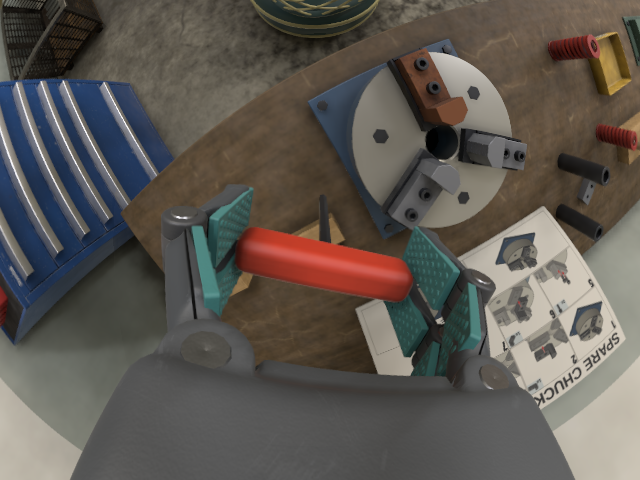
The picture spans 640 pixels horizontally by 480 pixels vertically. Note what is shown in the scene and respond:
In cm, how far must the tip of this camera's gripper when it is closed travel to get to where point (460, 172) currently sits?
23.9

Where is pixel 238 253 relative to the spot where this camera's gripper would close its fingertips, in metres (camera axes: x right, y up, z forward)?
(-0.038, 0.004, -0.019)

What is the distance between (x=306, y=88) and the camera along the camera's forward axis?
1.025ft

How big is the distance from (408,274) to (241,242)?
0.077m

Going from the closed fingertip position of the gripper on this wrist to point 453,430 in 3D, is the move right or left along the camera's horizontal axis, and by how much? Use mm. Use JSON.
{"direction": "right", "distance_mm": 17}

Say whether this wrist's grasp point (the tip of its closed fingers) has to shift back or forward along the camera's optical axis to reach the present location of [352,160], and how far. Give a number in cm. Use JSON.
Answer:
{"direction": "forward", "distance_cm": 17.5}

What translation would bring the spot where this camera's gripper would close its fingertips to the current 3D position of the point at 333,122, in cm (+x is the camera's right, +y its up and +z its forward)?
(1.5, 16.5, 19.3)

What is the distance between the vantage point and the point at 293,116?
1.080ft

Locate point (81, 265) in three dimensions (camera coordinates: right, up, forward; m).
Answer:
(-0.688, -0.074, 0.536)

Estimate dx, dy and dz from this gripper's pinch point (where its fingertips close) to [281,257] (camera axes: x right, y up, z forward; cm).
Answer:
(-1.9, 0.3, -1.9)

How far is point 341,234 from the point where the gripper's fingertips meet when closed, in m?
0.253

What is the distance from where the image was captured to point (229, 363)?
1.38 inches

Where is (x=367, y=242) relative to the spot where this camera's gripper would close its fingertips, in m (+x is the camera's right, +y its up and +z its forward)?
(0.072, 0.006, 0.281)

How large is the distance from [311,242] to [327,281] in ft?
0.065

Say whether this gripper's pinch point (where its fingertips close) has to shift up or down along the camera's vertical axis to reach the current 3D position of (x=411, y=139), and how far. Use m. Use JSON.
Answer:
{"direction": "up", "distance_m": 0.120}

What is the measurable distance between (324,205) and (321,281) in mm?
97

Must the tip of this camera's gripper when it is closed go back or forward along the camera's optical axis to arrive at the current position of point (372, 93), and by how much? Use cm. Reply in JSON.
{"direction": "forward", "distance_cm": 11.4}

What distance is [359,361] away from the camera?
1.748ft

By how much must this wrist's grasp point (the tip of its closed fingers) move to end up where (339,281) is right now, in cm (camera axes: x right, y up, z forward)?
(0.6, -0.8, -1.4)

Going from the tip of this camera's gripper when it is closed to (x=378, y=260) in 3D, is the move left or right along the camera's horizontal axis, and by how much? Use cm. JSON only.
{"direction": "right", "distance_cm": 2.5}
